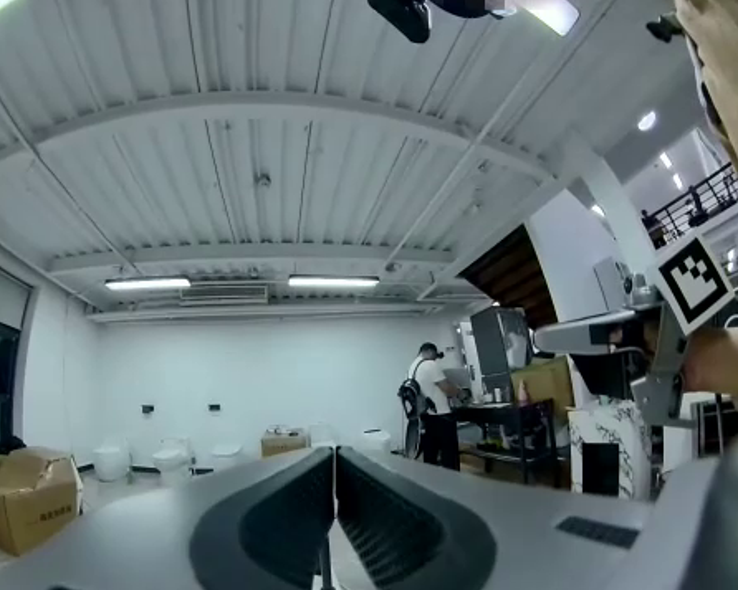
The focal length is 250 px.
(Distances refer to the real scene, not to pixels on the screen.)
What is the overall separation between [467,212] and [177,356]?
14.888 ft

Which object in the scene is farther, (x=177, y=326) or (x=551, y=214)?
(x=177, y=326)

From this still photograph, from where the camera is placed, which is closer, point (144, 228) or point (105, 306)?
point (144, 228)

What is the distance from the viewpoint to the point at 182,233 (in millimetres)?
2222

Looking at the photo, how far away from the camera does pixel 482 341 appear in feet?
10.481

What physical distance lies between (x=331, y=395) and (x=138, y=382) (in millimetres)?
3184

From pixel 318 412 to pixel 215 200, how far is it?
10.539ft

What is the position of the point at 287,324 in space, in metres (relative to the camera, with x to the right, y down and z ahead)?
(-1.357, 0.483, 3.963)

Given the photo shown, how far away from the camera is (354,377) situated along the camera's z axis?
3.964 m

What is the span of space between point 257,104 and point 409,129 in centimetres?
95.1

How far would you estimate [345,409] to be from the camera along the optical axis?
145.58 inches

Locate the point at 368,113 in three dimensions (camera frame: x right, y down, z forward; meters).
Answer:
(0.025, -1.128, 1.401)

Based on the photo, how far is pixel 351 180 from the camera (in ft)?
7.124

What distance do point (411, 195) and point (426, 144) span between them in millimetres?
592

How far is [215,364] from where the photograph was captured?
10.876 feet

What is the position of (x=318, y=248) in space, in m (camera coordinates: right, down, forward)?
(-0.576, -0.549, 2.858)

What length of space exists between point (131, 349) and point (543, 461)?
557.6 cm

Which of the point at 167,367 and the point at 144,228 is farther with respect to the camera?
the point at 167,367

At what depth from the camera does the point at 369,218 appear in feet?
8.778

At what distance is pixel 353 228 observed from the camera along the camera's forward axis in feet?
9.186

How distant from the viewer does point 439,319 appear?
196.73 inches
